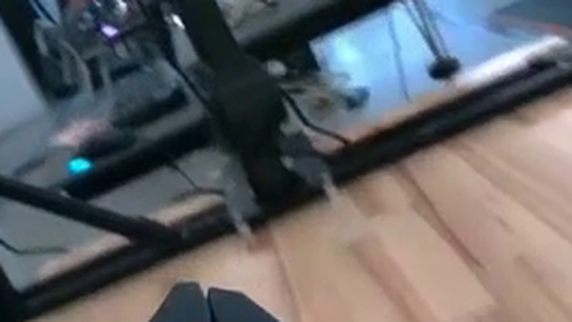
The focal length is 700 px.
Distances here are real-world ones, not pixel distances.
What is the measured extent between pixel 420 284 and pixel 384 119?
37.0 centimetres

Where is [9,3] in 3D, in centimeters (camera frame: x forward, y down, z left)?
(530.9, -126.8, 220.1)

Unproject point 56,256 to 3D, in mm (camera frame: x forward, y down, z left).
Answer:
(905, 129, 311)

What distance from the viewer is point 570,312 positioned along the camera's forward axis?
49.7 cm

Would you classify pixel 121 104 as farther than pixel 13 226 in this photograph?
Yes

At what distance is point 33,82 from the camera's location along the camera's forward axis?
5.472 metres

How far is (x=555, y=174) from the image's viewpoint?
2.189ft

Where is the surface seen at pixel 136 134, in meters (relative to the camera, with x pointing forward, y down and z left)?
(1.164, -0.046, 0.256)

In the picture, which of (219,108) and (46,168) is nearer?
(219,108)

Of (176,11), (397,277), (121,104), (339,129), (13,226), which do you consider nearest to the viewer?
(397,277)

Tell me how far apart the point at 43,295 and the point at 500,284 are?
0.532 m

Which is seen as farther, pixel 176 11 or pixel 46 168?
pixel 46 168

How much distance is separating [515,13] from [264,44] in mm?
3199

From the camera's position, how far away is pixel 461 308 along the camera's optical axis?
1.775ft

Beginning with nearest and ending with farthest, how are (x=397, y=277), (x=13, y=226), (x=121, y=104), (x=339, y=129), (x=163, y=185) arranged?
(x=397, y=277), (x=13, y=226), (x=339, y=129), (x=163, y=185), (x=121, y=104)

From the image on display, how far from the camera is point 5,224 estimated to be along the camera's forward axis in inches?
33.36

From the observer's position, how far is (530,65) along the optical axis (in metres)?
0.887

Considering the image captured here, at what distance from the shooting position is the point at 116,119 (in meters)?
1.210

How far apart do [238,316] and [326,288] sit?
54.9 cm

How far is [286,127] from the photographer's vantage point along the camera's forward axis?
83.7 centimetres

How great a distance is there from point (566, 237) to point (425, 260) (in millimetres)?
106

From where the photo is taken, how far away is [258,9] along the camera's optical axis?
1.241 metres

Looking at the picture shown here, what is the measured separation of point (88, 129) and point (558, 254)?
877mm
